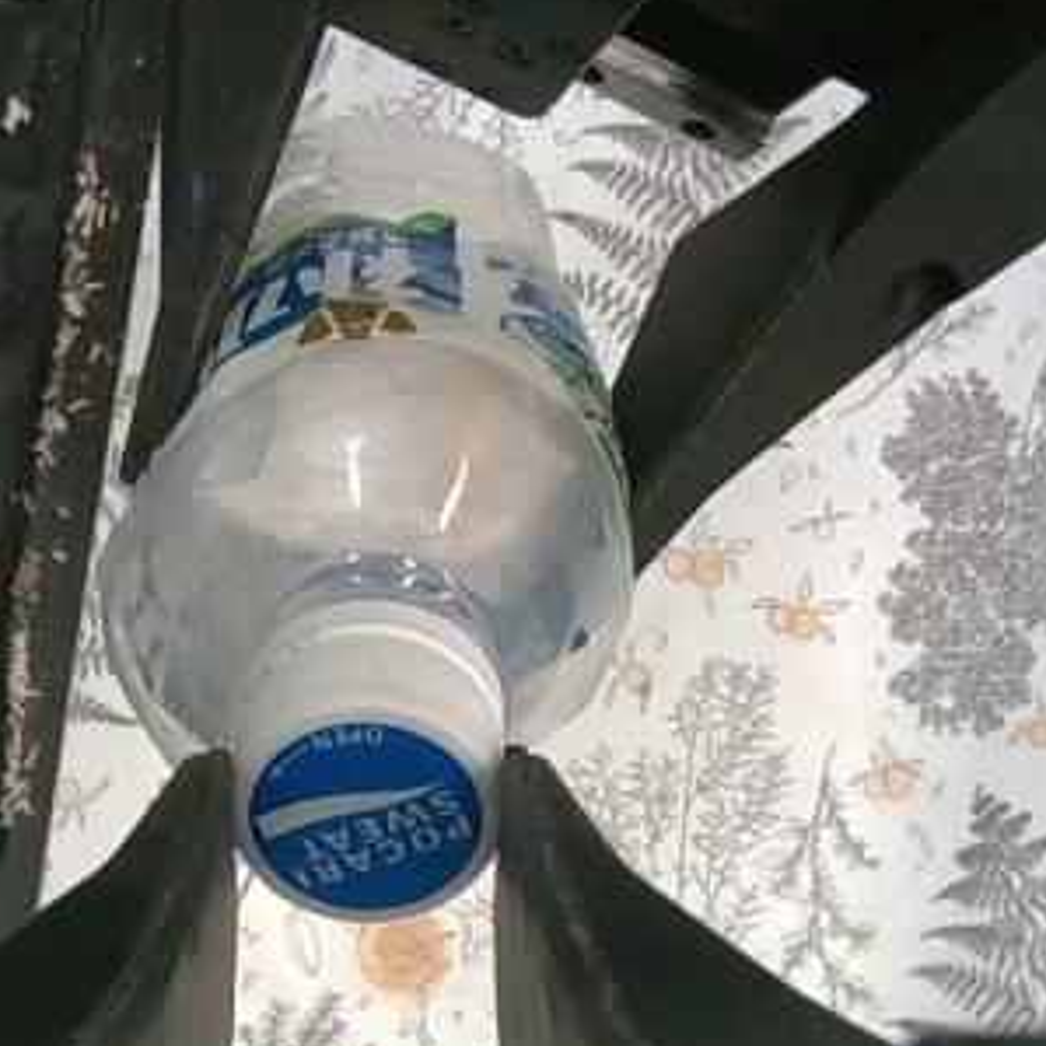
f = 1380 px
the cap located at (369, 729)_width ... 27 mm
the bottle located at (362, 582) to the cap located at (369, 729) dist ... 23 mm
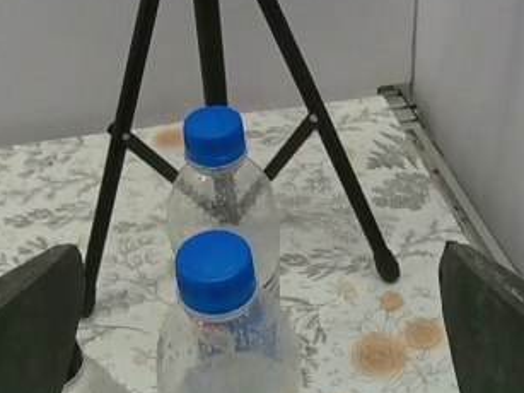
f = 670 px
the blue cap located at (215, 265)_width ... 29 mm
the bottle located at (229, 351) to the blue cap located at (215, 265) dist ... 38 mm
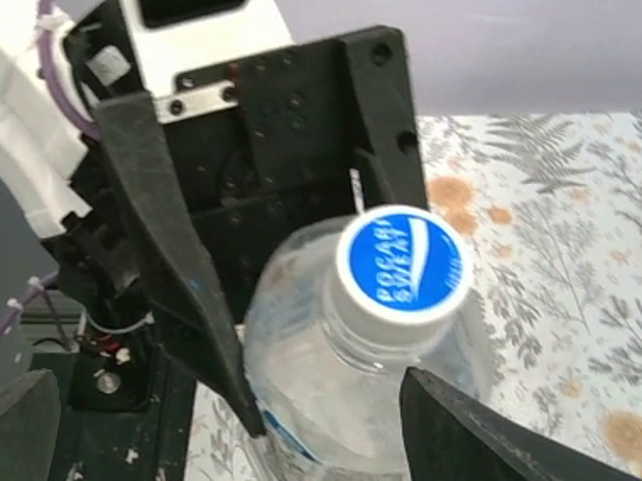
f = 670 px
the bottle located at (360, 301) to the cap located at (401, 279) dist ... 10 mm
